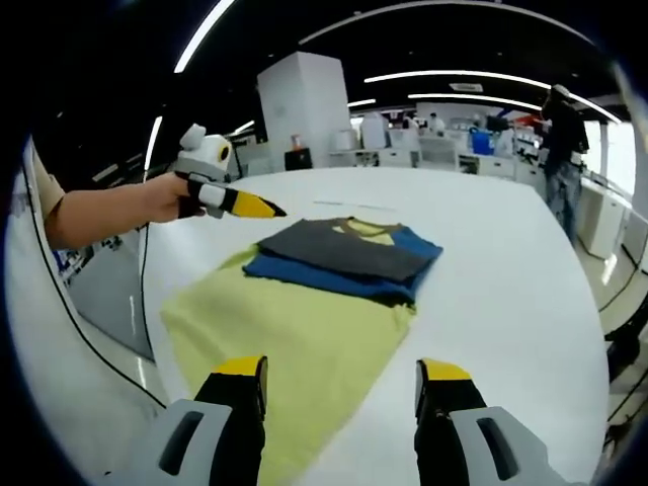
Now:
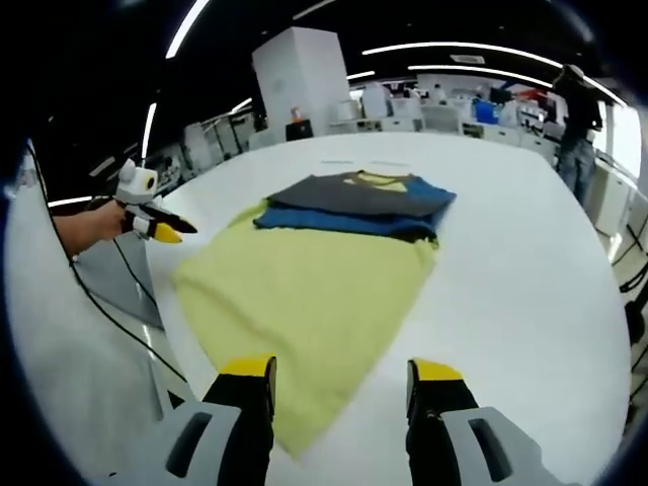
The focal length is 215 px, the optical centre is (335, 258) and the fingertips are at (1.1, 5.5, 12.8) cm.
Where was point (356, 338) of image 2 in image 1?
[329, 400]
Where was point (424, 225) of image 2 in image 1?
[404, 291]
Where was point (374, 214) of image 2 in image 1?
[357, 273]
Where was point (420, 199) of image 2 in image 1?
[405, 256]
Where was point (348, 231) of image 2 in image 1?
[331, 290]
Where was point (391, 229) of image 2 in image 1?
[372, 291]
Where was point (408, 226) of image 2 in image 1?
[388, 290]
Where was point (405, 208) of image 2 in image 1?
[388, 267]
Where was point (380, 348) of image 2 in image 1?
[350, 410]
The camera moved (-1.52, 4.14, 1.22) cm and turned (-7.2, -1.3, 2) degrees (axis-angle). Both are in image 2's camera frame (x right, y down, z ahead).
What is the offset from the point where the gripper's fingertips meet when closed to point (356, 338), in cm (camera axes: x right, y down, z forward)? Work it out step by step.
Match in image 1: (329, 400)
Lens distortion: too large to triangulate
Estimated depth ≈ 15.7 cm
Right of the camera ≈ 1.7 cm
Down from the camera ≈ 6.2 cm
Offset = (right, down, depth) - fingertips = (1.7, 6.2, 15.7) - (1.1, 5.5, 12.8) = (0.6, 0.7, 2.9) cm
If I closed now, would that point be between the fingertips? no
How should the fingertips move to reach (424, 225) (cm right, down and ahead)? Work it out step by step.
Match in image 1: (404, 291)
Lens distortion: too large to triangulate
Estimated depth ≈ 22.6 cm
Right of the camera ≈ 10.1 cm
Down from the camera ≈ -3.8 cm
Offset = (right, down, depth) - fingertips = (10.1, -3.8, 22.6) - (1.1, 5.5, 12.8) = (9.0, -9.3, 9.8) cm
If I closed now, would that point be between the fingertips? no
